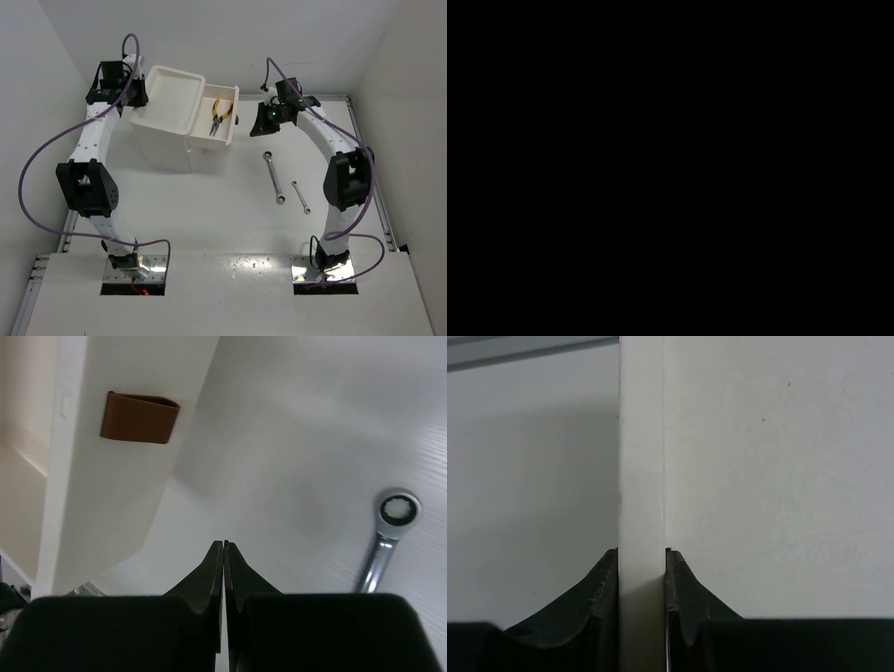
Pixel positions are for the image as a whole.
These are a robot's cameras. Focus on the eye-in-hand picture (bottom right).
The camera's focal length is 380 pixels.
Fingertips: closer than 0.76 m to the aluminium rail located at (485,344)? yep
